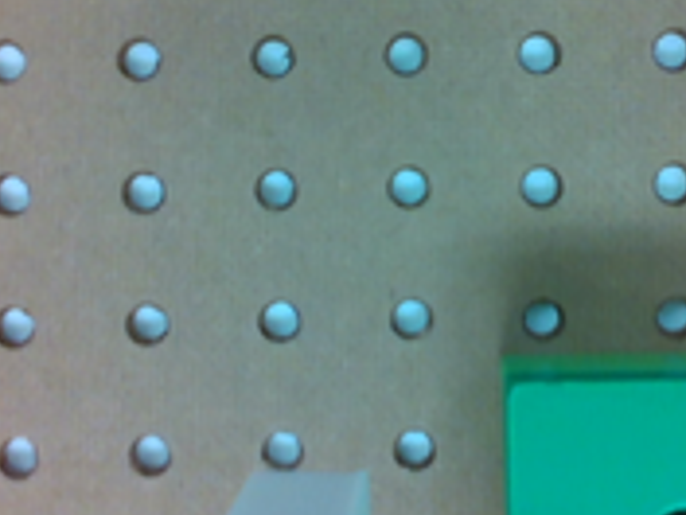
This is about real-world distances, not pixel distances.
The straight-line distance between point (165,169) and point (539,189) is 7 centimetres.
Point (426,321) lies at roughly 23 centimetres from the camera.
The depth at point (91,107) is 23 centimetres.
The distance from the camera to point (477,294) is 23 centimetres.
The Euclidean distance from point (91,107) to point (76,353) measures 5 centimetres.
